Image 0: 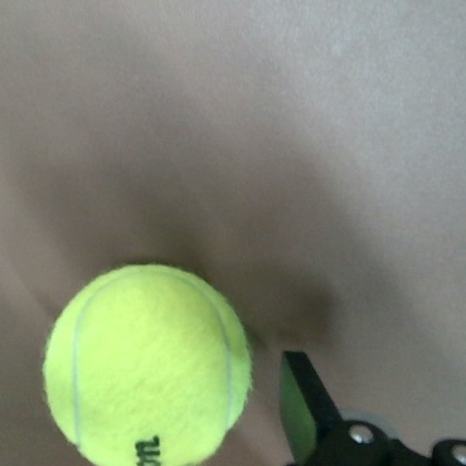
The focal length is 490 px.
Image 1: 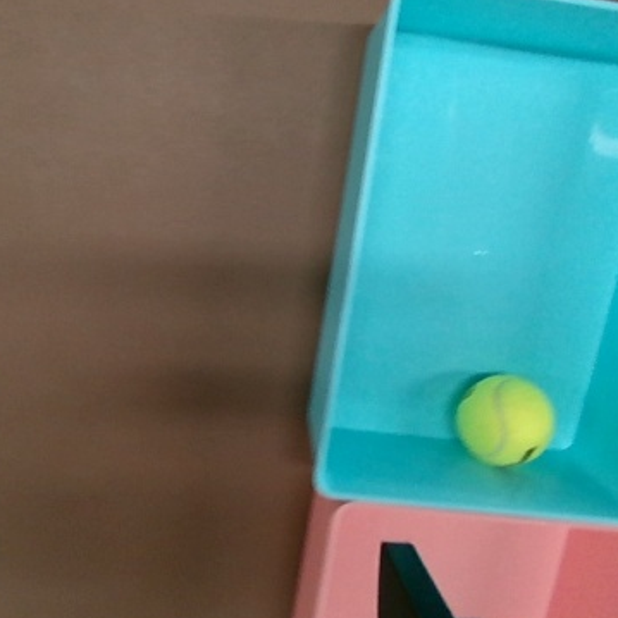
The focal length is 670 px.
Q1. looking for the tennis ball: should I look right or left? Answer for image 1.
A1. right

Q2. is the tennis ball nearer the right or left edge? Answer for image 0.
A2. left

